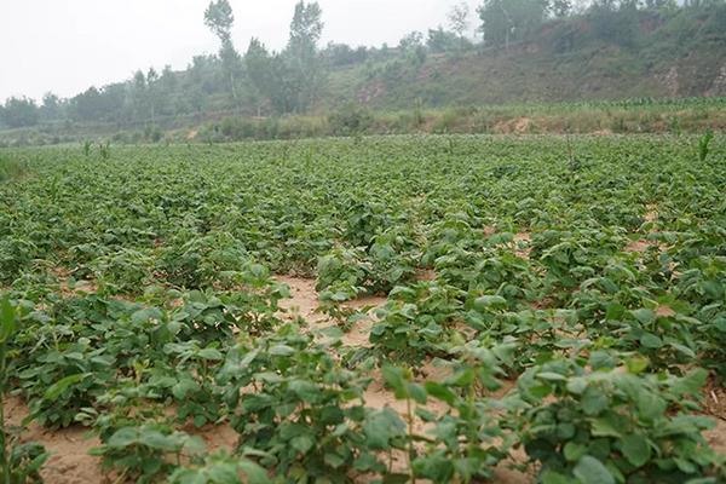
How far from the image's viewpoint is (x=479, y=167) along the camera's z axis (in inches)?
517

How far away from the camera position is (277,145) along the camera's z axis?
27922 mm

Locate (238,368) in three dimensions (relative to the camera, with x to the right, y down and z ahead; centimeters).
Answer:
(-59, 60, 258)

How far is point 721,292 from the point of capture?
3652mm

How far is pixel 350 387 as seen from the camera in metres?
2.38

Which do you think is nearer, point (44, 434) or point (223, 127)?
point (44, 434)

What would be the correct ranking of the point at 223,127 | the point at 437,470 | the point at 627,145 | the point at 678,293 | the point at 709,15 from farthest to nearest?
the point at 709,15 > the point at 223,127 > the point at 627,145 > the point at 678,293 > the point at 437,470

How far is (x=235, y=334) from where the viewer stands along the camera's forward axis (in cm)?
404

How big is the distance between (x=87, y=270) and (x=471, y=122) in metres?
32.6

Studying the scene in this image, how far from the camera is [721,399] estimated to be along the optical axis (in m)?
3.22

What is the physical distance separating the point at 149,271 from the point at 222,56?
7119 cm

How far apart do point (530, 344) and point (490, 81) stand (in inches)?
2471

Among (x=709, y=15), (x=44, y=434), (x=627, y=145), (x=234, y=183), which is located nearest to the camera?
(x=44, y=434)

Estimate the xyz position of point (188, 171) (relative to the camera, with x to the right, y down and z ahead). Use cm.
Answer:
(-481, -195, 1490)

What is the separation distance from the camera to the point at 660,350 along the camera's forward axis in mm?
3260

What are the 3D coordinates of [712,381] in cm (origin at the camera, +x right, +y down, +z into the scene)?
(218, 87, 338)

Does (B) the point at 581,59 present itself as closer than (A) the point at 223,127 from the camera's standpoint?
No

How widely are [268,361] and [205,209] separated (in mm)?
5946

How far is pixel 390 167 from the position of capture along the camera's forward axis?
564 inches

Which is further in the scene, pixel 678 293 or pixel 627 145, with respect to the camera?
pixel 627 145

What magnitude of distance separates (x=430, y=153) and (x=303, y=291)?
1423 centimetres

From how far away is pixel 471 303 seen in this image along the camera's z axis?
370cm

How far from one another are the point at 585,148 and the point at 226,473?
17535mm
